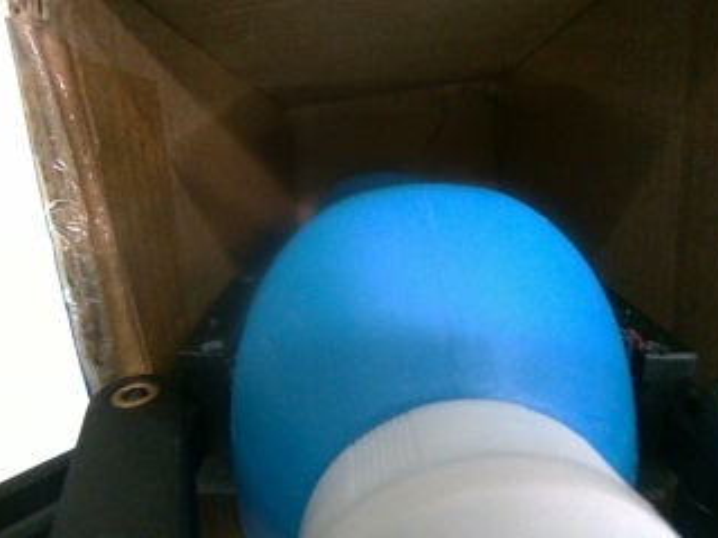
[request] From where this photo was taken, how far away is pixel (362, 50)? Roughly is fine.
[reply] In this image, the depth of pixel (362, 50) is roughly 5 in.
[request] How far off is pixel (384, 68) from whoever took this picture? Roughly is fine.
[reply] Measured from the camera, pixel (384, 68) is 6 in away.
[request] Depth ordering question: pixel (546, 99) in front of pixel (212, 153) relative to the camera? Write 1 for yes and 0 for no.
[reply] 0
[request] Please determine how far apart pixel (384, 68) and pixel (212, 153) are. Roughly is fine.
[reply] As the crow flies, pixel (384, 68) to pixel (212, 153) is 3 in.
[request] How far is pixel (337, 155) from me, looking through this camera? Roughly is fine.
[reply] The estimated depth of pixel (337, 155) from the camera is 8 in.
[request] what depth is pixel (548, 59) at
Roughly is fine.
[reply] In camera coordinates, pixel (548, 59) has a depth of 6 in.
[request] Is pixel (559, 162) out past 4 in from the camera? Write 1 for yes and 0 for no.
[reply] 1
